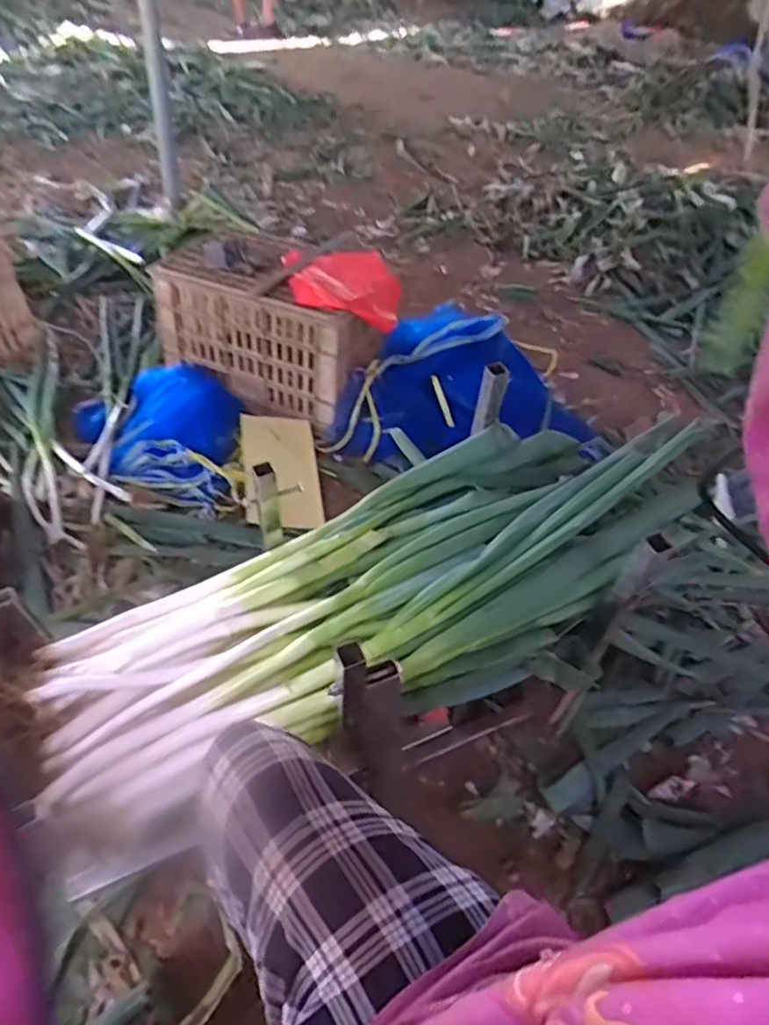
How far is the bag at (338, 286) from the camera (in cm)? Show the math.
Opposite edges: (288, 280), (397, 317)
Physical span ≈ 26.4 cm
Span in pixels = √((397 − 288)² + (317 − 280)²) = 115 px
Focal length ≈ 600 px
Distance = focal length × physical span / span in pixels = 600 × 26.4 / 115 = 137.7 cm
